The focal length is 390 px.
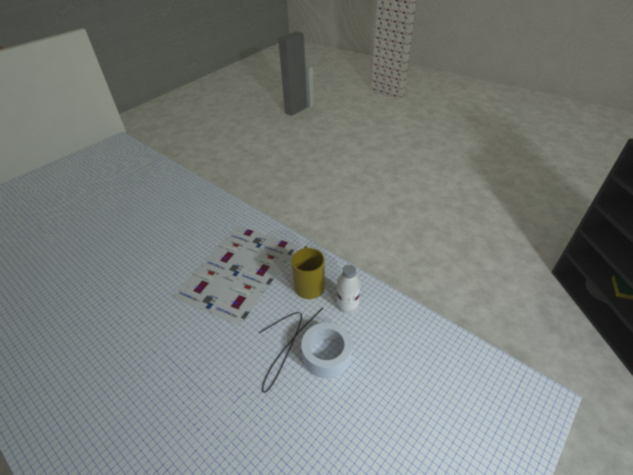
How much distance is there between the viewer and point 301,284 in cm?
94.7

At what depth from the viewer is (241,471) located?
2.322 feet

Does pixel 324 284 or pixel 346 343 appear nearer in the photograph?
pixel 346 343

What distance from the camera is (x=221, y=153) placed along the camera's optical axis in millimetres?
2682

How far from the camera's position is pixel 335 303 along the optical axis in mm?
970

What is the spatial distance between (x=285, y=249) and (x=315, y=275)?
0.689ft

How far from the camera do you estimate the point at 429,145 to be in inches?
105.55

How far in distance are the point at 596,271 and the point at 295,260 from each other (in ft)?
4.594

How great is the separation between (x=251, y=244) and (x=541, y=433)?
0.805 metres

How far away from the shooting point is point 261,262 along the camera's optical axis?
1077 millimetres

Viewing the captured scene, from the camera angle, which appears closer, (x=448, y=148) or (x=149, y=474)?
(x=149, y=474)

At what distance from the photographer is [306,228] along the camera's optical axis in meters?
2.108

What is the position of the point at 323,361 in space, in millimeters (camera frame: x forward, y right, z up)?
(807, 14, -254)

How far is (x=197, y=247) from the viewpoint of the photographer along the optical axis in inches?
44.35

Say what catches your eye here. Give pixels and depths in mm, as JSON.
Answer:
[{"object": "bottle", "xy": [348, 290], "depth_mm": 884}, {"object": "mug", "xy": [308, 280], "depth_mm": 932}]

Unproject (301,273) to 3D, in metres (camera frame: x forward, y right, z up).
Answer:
(0.919, -0.036, -0.084)

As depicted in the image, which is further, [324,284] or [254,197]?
[254,197]

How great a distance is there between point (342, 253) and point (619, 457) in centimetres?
126.5
